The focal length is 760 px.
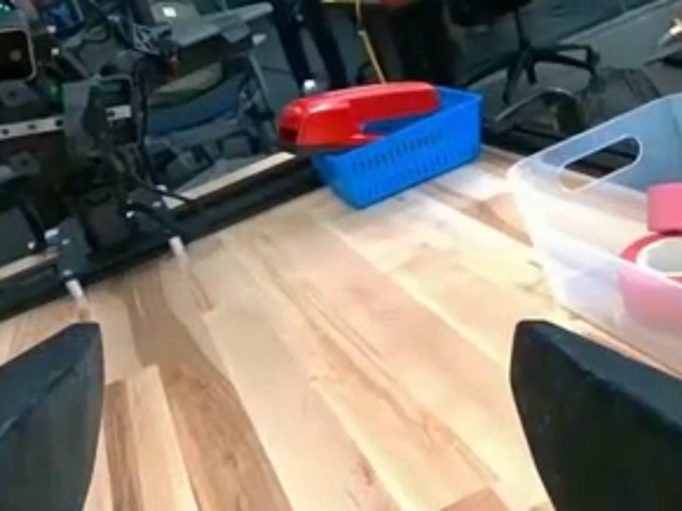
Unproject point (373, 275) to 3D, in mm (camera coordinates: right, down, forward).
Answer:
(23, 14, 573)

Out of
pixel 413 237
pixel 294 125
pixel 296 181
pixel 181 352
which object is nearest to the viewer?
pixel 181 352

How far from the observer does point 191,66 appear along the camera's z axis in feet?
1.965

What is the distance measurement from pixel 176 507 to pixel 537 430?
1.103ft

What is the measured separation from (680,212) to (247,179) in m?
0.490

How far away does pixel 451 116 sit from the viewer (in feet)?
2.301

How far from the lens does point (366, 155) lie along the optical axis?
0.688 m

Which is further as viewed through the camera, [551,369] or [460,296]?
[460,296]

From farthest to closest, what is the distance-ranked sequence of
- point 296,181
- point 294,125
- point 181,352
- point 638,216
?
point 296,181
point 294,125
point 181,352
point 638,216

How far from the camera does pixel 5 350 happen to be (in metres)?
0.655

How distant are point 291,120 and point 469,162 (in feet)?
0.575

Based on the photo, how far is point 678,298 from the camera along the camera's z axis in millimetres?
351

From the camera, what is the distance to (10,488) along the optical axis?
7.1 centimetres

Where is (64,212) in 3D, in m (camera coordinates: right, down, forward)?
(-0.289, -0.045, 0.761)

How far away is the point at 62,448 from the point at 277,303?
49.4 centimetres

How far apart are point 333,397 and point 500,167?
1.056ft

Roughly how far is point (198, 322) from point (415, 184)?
0.823 feet

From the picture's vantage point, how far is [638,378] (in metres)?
0.090

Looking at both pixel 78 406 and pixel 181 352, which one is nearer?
pixel 78 406

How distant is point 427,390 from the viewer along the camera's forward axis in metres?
0.433

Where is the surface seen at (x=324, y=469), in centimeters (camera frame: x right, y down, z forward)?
(-1.0, 11.0, 39.6)

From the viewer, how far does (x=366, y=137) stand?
27.98 inches

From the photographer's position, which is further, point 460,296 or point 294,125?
point 294,125
